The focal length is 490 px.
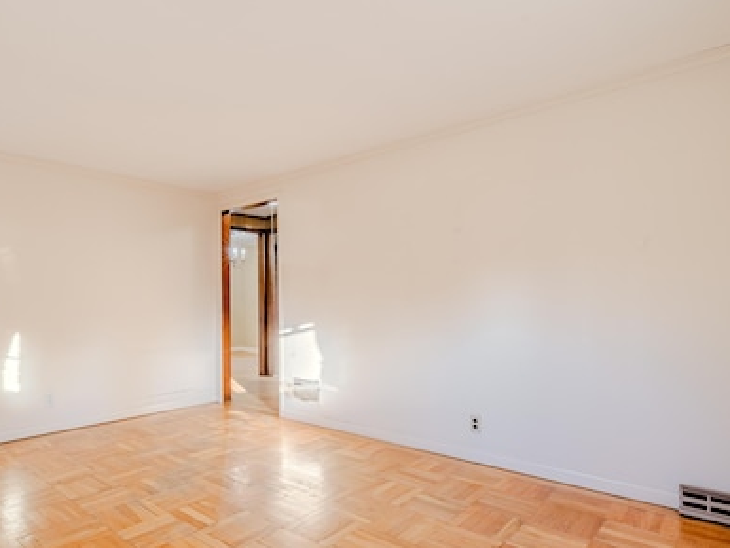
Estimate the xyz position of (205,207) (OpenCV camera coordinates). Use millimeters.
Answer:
(-1762, -721, 5193)

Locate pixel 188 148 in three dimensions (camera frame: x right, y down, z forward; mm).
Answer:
(-1408, -985, 3752)

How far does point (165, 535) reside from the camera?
2197 millimetres

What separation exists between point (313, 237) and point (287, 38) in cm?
232

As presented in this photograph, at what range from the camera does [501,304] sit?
11.4ft

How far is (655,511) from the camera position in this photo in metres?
2.89

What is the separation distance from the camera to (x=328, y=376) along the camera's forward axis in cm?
436

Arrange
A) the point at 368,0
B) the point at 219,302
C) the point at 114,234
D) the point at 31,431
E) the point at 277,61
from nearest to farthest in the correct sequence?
the point at 368,0 → the point at 277,61 → the point at 31,431 → the point at 114,234 → the point at 219,302

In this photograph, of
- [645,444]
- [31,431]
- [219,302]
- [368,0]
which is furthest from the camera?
[219,302]

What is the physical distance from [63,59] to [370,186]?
8.00 ft

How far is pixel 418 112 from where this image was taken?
3393 millimetres

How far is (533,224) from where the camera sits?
3379 mm

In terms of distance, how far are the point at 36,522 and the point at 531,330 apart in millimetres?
3059

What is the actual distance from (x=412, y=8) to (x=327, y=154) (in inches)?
81.0

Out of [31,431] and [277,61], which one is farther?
[31,431]

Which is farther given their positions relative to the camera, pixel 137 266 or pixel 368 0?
pixel 137 266

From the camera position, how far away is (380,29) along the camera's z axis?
91.4 inches

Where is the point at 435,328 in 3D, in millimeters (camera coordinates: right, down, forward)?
(474, 411, 3754)

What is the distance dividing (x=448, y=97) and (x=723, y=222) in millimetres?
1552

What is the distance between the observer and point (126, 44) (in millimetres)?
2207

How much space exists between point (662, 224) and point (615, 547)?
166cm

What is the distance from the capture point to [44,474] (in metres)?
2.83

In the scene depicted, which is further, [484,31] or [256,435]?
[256,435]
